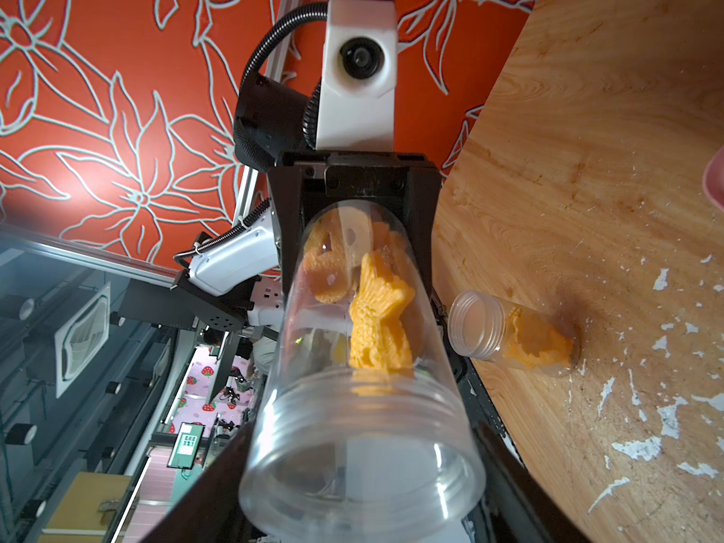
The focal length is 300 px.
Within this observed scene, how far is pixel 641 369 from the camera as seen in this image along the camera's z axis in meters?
0.269

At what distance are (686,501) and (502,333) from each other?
0.162m

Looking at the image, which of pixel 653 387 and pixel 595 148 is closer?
pixel 653 387

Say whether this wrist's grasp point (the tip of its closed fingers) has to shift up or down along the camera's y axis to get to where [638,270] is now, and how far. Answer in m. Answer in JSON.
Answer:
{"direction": "up", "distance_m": 0.050}

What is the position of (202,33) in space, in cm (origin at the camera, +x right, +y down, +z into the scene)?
(-29.4, -40.9, 55.6)

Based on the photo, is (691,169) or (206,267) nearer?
(691,169)

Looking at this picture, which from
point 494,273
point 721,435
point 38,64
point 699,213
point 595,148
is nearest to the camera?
point 721,435

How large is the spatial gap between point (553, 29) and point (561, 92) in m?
0.139

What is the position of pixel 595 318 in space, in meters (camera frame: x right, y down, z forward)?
(0.246, 0.046, 0.316)

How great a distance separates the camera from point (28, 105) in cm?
57.9

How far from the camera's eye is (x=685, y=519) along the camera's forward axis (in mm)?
223

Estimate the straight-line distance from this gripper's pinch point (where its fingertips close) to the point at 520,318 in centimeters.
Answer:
27.3

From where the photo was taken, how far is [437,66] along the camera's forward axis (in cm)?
62.9

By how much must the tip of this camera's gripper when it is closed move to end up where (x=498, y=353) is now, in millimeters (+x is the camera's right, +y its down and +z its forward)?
(135, 28, 207)

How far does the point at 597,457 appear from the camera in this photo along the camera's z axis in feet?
0.931

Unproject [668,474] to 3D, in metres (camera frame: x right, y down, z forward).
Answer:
(0.240, 0.148, 0.237)

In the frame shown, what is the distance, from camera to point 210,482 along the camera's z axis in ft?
0.234

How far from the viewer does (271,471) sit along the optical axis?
71 millimetres

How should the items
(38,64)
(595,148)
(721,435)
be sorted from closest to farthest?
(721,435) < (595,148) < (38,64)

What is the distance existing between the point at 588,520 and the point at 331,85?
1.291 feet

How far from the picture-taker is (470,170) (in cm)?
61.4

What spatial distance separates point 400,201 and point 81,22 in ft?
2.352

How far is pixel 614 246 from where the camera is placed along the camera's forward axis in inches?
12.42

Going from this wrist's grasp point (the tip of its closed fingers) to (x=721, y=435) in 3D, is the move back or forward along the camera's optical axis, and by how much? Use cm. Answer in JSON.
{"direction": "forward", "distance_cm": 12.0}

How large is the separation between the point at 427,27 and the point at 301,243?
639 mm

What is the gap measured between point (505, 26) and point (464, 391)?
667mm

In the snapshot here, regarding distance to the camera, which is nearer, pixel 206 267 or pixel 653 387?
pixel 653 387
